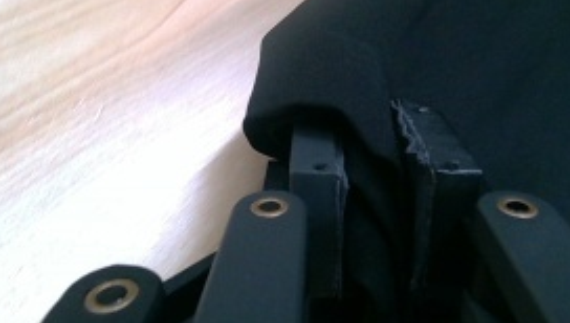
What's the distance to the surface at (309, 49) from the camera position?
Roughly 125 millimeters
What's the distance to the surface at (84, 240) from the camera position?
Roughly 119 millimeters
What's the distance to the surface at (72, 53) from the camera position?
Roughly 137 millimeters
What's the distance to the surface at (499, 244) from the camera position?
Roughly 65 millimeters
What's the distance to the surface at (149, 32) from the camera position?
Roughly 148 millimeters
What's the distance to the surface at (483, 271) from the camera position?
Roughly 71 millimeters
